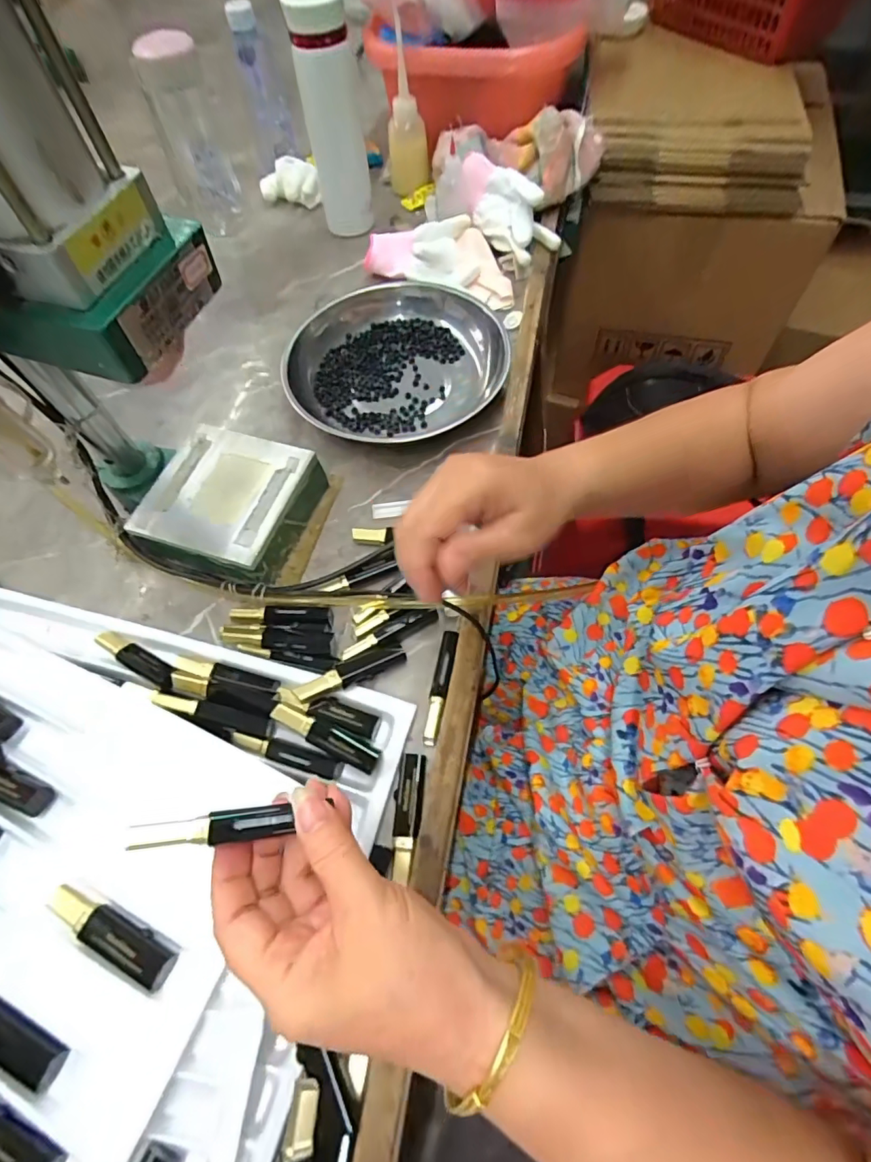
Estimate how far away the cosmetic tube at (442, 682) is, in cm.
39.0
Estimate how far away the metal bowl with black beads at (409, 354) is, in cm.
53.0
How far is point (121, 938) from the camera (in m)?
0.280
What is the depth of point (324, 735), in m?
0.363
